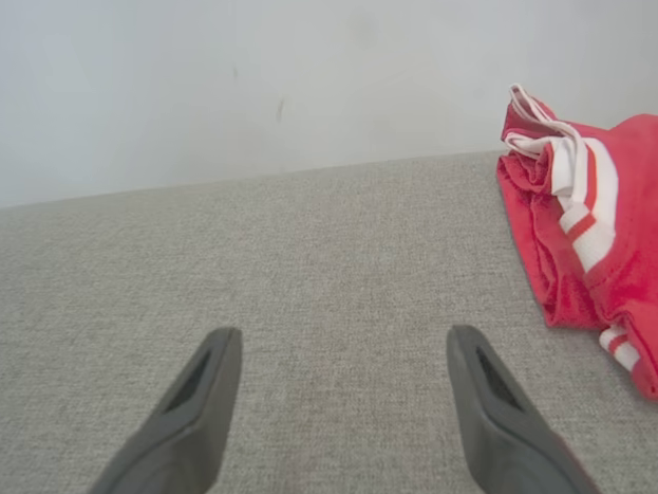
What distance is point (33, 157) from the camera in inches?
20.35

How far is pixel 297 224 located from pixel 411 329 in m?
0.097

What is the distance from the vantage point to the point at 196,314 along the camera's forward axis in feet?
0.633

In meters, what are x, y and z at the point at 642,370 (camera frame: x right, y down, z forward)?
(0.078, 0.031, 0.122)

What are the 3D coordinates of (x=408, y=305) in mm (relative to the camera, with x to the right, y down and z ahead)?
(28, 20, 177)

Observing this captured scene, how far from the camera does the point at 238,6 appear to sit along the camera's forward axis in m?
0.426

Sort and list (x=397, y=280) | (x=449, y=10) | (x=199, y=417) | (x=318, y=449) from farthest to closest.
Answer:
(x=449, y=10) > (x=397, y=280) > (x=318, y=449) > (x=199, y=417)

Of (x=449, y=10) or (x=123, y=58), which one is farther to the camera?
(x=123, y=58)

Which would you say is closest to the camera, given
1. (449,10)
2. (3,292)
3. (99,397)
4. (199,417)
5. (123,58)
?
(199,417)

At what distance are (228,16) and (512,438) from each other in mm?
429

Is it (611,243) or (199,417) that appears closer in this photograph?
(199,417)

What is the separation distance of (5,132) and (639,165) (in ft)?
1.750

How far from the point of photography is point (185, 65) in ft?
1.491

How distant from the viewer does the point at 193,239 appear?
0.249 m

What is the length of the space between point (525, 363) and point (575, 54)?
1.143 ft

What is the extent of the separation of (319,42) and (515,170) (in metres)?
0.248

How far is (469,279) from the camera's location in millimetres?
183

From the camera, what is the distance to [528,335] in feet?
0.507

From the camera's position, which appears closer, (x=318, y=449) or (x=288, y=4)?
(x=318, y=449)

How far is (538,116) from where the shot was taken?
0.762 ft

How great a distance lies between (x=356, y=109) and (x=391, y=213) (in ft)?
0.772

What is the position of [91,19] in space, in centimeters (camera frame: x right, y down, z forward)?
(-19.3, -18.5, 44.6)

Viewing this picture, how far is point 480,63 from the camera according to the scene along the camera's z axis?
16.55 inches
